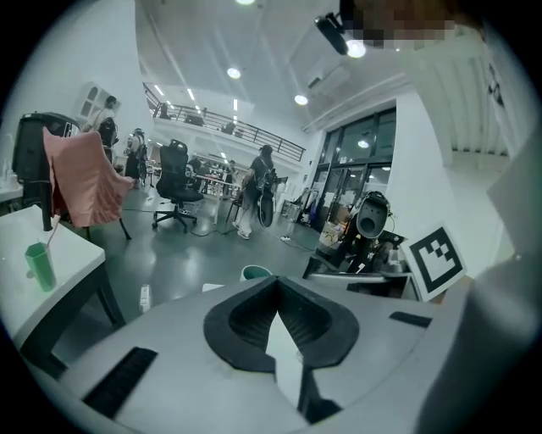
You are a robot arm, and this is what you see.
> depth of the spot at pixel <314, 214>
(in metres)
4.71
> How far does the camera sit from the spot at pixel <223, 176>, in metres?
2.30
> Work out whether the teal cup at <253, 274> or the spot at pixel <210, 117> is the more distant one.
spot at pixel <210, 117>
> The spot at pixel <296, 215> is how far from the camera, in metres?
4.89
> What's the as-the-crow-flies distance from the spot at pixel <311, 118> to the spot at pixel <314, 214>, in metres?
4.73
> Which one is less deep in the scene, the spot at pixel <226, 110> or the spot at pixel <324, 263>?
spot at pixel <324, 263>
